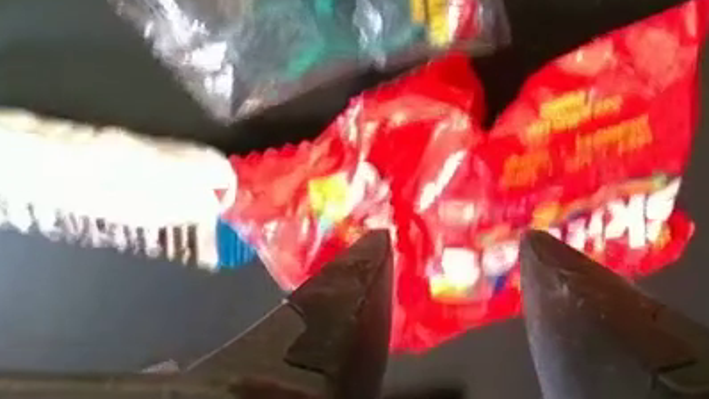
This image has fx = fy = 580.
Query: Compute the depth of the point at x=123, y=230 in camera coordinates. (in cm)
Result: approximately 15.2 centimetres
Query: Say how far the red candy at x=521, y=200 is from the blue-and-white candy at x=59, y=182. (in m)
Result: approximately 0.112 metres
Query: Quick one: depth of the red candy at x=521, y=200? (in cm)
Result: approximately 11.7 centimetres
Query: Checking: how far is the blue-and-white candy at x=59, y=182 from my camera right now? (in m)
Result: approximately 0.150 metres
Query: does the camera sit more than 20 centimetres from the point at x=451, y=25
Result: no
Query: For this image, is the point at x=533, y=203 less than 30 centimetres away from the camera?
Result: yes
